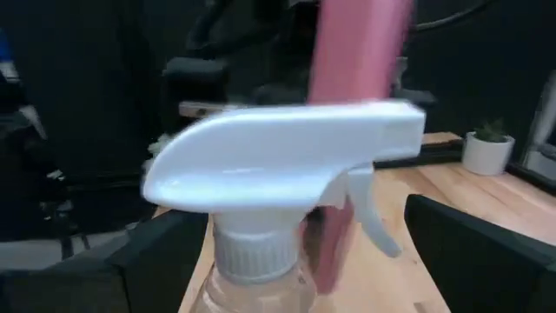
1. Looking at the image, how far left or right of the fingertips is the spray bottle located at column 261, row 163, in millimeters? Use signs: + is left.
16
